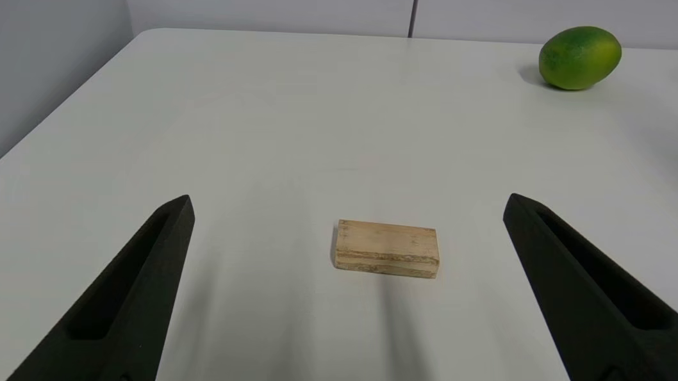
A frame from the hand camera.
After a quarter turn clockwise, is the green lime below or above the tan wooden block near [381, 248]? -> below
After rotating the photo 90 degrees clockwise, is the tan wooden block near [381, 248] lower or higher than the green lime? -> higher
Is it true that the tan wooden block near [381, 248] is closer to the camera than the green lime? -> yes
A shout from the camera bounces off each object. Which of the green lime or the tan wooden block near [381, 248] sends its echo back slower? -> the green lime
